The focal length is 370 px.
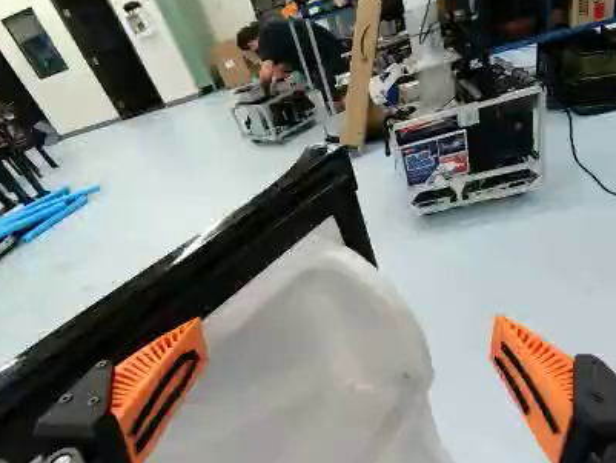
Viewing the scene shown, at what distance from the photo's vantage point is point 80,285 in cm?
214.5

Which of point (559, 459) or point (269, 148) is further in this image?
point (269, 148)

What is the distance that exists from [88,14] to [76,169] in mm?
2903

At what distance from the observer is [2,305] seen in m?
2.276

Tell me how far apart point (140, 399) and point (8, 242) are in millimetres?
3708

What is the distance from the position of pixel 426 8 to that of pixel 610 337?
1.155 metres

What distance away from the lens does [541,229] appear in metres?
1.254

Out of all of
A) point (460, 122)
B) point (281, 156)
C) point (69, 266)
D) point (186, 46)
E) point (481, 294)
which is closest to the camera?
point (481, 294)

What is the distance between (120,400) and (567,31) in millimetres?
2493

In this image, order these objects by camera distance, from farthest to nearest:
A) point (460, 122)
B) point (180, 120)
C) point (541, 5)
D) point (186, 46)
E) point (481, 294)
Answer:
point (186, 46) → point (180, 120) → point (541, 5) → point (460, 122) → point (481, 294)

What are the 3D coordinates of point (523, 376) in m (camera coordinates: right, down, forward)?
(0.087, 0.058, 0.137)

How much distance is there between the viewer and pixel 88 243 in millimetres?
2640

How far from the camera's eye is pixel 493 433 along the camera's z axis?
78.3 centimetres

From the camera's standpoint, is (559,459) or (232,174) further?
(232,174)

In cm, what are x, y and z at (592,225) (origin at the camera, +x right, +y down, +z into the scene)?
(99.6, -2.2, 118.4)

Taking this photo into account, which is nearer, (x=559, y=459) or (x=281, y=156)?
(x=559, y=459)

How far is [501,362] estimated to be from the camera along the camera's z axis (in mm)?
160

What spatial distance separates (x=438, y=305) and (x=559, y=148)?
1.134m

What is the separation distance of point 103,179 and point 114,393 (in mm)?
4323

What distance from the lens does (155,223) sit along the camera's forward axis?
2.540 m

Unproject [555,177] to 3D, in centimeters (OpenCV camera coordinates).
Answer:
(106.0, -23.1, 147.5)

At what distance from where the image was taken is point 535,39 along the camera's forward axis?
192.5cm

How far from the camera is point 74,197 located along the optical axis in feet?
11.429
